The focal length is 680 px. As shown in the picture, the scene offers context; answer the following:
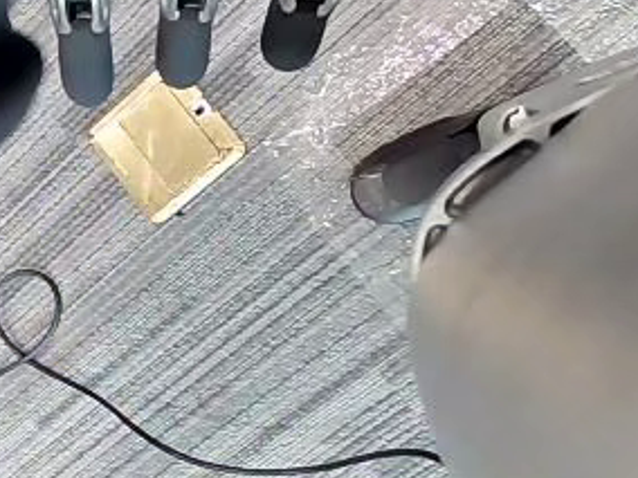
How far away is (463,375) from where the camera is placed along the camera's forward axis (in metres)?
0.17

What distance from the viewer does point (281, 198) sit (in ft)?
1.99

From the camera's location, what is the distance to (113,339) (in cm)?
64.0

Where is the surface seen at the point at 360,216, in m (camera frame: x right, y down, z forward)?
(0.033, -0.019, 0.608)

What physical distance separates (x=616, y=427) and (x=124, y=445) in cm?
61.4

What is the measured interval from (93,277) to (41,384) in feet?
0.41

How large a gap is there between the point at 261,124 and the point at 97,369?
0.29 meters

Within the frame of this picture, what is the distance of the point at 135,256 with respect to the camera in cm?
62.4

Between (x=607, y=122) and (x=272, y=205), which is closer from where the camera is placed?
(x=607, y=122)

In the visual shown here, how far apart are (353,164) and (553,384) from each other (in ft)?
1.55

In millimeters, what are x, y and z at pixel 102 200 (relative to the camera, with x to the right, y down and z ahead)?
(-204, -33, 616)

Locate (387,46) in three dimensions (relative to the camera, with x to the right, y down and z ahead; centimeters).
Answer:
(5.7, -16.3, 58.3)

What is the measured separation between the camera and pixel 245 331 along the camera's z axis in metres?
0.63

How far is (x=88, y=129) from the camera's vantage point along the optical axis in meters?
0.60

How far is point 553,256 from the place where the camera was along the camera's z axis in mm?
148

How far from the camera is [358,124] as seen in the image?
594 millimetres

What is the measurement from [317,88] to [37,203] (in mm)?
290

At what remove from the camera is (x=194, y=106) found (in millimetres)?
578
